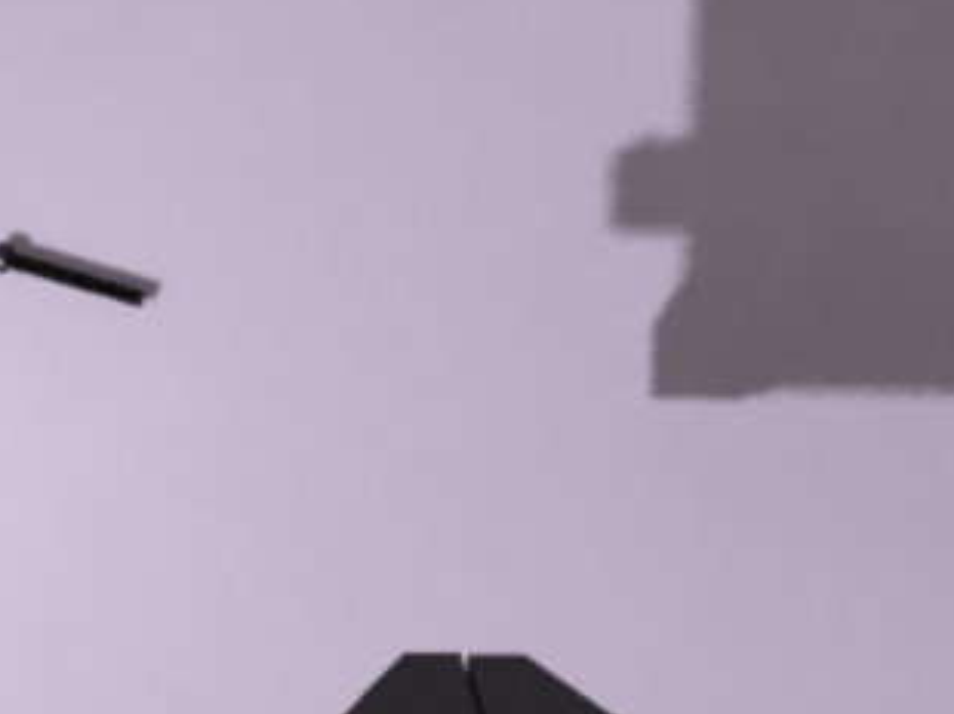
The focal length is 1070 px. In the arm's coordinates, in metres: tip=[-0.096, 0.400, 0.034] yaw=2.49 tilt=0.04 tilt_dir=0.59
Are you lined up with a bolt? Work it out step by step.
Bolt: pixel (63, 275)
Going straight down, the gripper lands at: (439, 501)
Offset right in the picture ≈ -0.058 m
Offset up in the picture ≈ 0.036 m
Picture right, in the arm's axes = (cos(yaw), sin(yaw)) = (cos(2.49), sin(2.49)) = (-0.795, 0.606)
Picture up, in the arm's axes = (-sin(yaw), cos(yaw)) = (-0.606, -0.795)
Move = offset right × picture right + offset up × picture up = -0.058 × (-0.795, 0.606) + 0.036 × (-0.606, -0.795) = (0.024, -0.064) m
New position = tip + move = (-0.096, 0.400) + (0.024, -0.064) = (-0.072, 0.336) m
Distance to move = √(0.024² + (-0.064)²) = 0.068 m
Lined up (within 0.02 m)? 0.068 ≥ 0.02, so no
